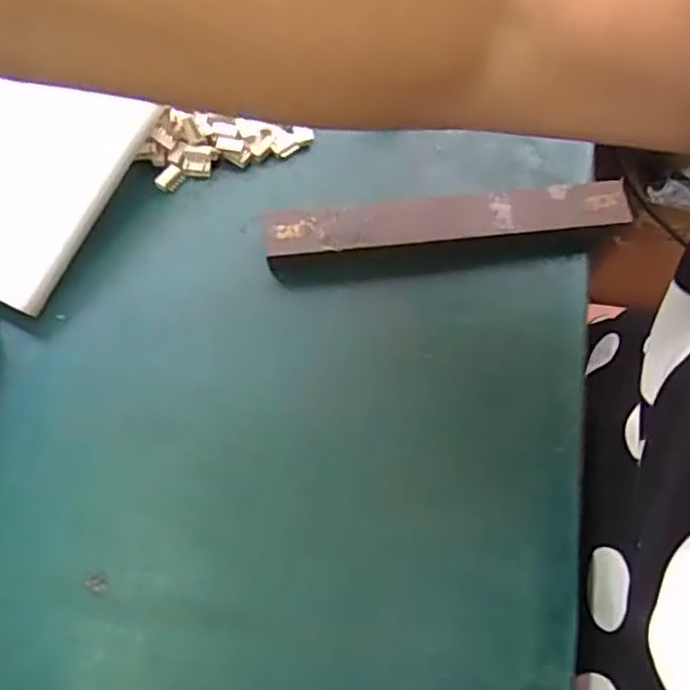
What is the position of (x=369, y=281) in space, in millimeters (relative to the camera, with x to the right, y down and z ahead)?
(15, -36, 375)

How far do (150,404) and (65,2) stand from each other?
0.187m

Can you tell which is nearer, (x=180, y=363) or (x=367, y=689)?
(x=367, y=689)

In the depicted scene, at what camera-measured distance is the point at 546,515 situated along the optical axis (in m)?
0.322

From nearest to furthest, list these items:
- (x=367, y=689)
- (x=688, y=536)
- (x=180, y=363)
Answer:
(x=688, y=536) < (x=367, y=689) < (x=180, y=363)

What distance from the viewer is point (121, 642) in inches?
12.08

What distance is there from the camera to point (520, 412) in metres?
0.346

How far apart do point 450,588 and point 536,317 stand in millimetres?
153

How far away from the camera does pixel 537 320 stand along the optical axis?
36.4cm

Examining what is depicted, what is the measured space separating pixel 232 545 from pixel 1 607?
0.349 ft

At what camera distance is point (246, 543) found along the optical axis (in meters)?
0.319

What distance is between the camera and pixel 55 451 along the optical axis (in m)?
0.341

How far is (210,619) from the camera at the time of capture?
1.007ft

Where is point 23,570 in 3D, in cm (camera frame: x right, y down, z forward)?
(-14.8, 10.5, 32.1)

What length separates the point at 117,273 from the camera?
15.18 inches

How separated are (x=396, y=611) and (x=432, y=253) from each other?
0.189 metres

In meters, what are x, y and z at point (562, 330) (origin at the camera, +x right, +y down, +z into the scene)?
(0.123, -0.008, 0.361)

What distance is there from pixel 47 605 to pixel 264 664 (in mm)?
103

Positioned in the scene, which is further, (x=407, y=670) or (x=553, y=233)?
(x=553, y=233)

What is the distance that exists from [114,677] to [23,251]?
22.1 cm

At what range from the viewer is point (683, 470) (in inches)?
9.48

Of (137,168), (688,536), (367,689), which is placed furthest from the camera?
(137,168)

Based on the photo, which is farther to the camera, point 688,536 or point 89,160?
point 89,160
